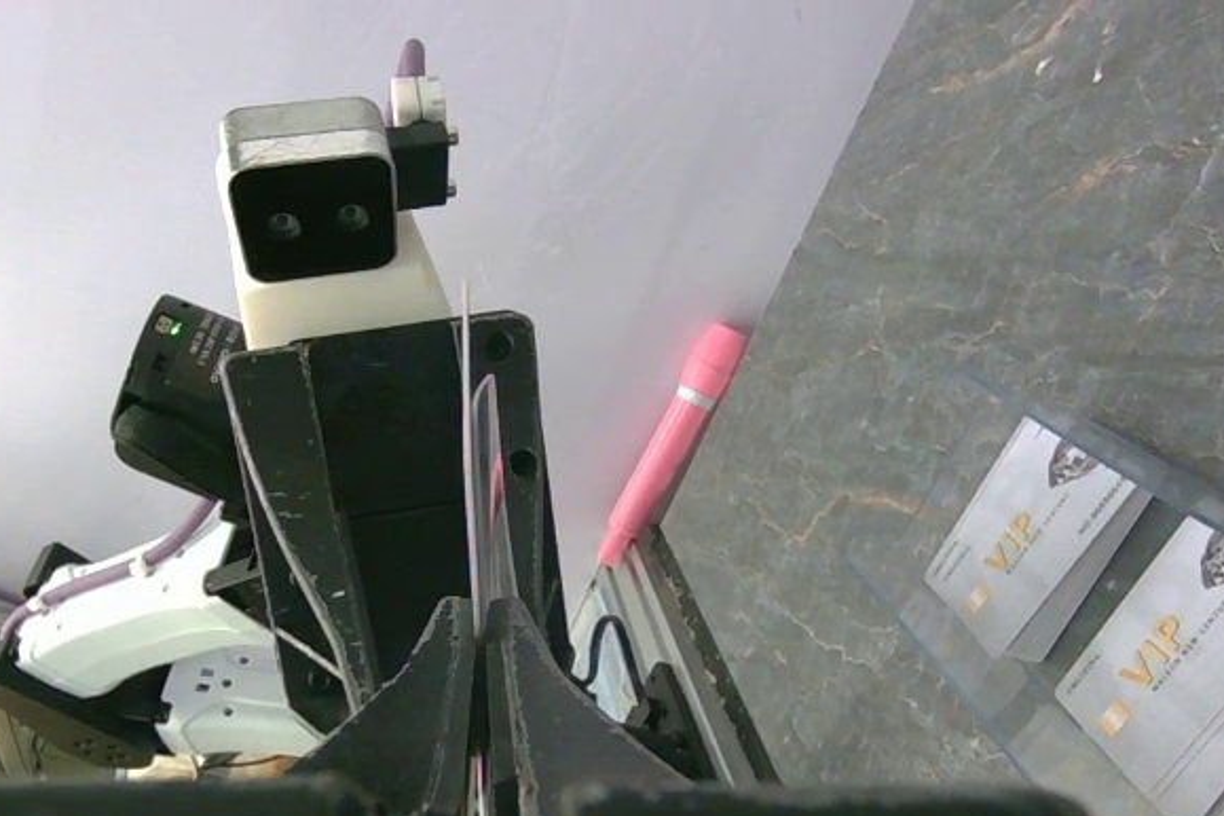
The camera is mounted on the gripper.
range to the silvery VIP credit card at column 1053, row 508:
34.5 centimeters.
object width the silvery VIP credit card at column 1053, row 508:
6.0 centimeters.
